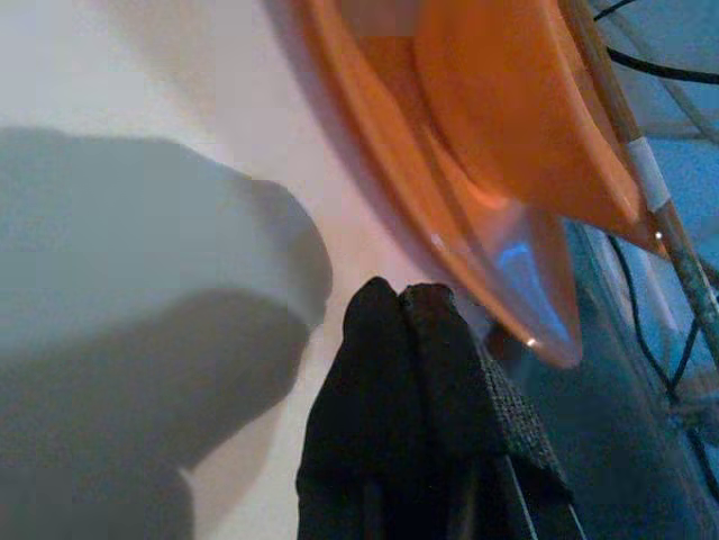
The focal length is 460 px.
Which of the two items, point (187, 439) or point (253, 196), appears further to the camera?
point (253, 196)

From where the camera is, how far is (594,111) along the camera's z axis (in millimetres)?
137

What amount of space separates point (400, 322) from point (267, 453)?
3.7 centimetres

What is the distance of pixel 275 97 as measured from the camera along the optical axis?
113mm

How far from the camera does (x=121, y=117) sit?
0.273 ft

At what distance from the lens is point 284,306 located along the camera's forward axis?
100 mm

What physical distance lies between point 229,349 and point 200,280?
0.047 ft

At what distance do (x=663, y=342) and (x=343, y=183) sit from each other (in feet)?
1.498

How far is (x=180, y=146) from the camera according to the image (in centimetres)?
9.1

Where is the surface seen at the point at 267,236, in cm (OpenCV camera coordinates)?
(-2.1, -0.7, 10.2)

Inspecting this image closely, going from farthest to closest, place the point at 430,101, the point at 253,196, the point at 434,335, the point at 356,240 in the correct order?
1. the point at 430,101
2. the point at 356,240
3. the point at 253,196
4. the point at 434,335

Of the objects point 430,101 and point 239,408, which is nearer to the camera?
point 239,408

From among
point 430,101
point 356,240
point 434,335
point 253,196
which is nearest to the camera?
point 434,335

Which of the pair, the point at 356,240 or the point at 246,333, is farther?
the point at 356,240

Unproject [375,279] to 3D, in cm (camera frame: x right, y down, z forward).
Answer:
(0.3, 0.2, 9.4)

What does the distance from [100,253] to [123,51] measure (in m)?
0.040

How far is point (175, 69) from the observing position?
9.3 cm

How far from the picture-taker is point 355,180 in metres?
0.129

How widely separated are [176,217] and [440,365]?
56 mm

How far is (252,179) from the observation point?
10.2 centimetres

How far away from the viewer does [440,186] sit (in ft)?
0.544

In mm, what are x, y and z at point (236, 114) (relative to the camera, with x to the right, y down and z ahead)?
(-29, -35, 103)

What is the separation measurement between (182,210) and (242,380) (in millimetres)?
35
